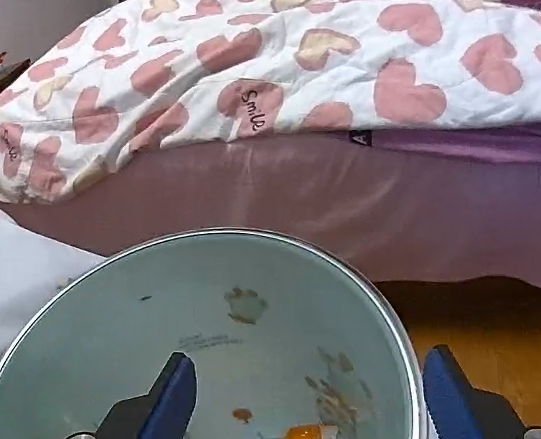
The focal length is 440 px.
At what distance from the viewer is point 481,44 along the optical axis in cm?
59.8

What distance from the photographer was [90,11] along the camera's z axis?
3.402 metres

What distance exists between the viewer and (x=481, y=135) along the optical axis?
0.570 metres

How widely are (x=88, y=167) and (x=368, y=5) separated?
57.7 cm

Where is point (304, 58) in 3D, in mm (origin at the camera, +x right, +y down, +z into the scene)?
(51, -257, 673)

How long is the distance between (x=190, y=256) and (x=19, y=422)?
0.466 feet

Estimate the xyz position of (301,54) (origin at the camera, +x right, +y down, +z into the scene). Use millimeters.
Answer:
(47, -266, 679)

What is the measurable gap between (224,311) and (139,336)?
6.0 centimetres

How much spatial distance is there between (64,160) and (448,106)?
0.667 metres

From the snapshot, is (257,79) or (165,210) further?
(165,210)

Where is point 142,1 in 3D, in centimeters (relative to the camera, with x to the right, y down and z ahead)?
(-36.6, -61.2, 110.0)

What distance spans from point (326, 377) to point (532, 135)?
48.5 centimetres

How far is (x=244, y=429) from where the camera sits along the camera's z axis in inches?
13.87

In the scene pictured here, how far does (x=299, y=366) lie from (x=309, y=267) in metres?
0.101

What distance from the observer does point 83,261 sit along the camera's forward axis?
32.5cm

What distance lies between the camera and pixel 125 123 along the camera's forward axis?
729 millimetres

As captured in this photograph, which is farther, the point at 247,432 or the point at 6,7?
the point at 6,7

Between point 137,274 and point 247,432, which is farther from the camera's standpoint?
point 247,432

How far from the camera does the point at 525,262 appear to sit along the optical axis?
0.671m

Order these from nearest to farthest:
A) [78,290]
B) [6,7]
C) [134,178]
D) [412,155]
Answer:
1. [78,290]
2. [412,155]
3. [134,178]
4. [6,7]

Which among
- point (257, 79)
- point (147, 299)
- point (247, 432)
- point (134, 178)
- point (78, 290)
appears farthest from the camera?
point (134, 178)

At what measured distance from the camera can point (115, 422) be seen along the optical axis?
87 mm

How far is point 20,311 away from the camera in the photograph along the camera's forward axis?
0.248m
